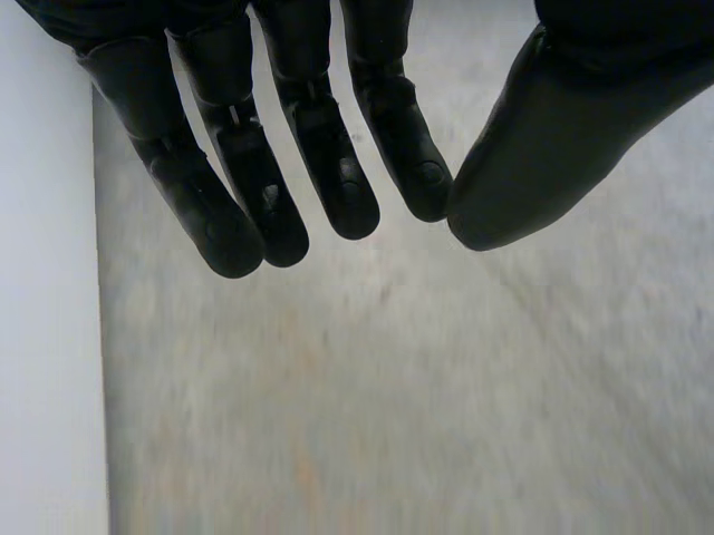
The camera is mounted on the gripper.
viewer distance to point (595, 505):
44.7 centimeters
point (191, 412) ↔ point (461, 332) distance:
35.0 centimeters
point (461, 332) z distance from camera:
56.9 centimeters
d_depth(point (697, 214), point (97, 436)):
14.1 centimeters
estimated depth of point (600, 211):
66.7 centimeters
